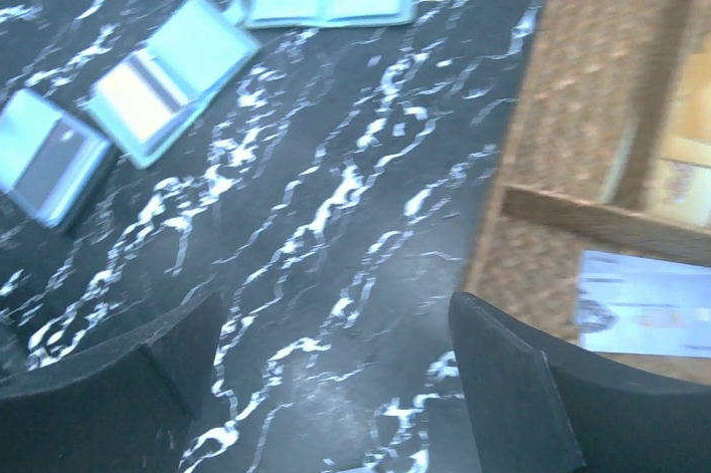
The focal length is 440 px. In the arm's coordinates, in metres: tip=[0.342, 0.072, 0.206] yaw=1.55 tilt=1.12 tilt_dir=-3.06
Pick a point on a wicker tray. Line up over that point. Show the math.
Wicker tray: at (563, 211)
Where the gripper would land: (389, 327)
Error right in the picture ≈ 0.120 m
Error up in the picture ≈ 0.069 m
Picture right, in the arm's axes = (cos(yaw), sin(yaw)) = (cos(1.55), sin(1.55)) = (0.021, 1.000)
Picture up, in the arm's axes = (-sin(yaw), cos(yaw)) = (-1.000, 0.021)
Move = error right · picture right + error up · picture up = 0.120 · (0.021, 1.000) + 0.069 · (-1.000, 0.021) = (-0.066, 0.121) m
Goal = tip + move = (0.342, 0.072) + (-0.066, 0.121) = (0.276, 0.193) m
Distance to move = √((-0.066)² + 0.121²) = 0.138 m
Lined up to begin with (within 0.02 m)? 0.138 ≥ 0.02, so no
